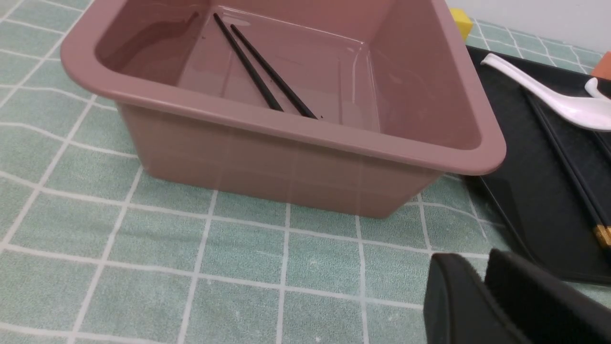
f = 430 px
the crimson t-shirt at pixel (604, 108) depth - crimson t-shirt not visible
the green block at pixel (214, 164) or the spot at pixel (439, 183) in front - not visible
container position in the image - (286, 124)
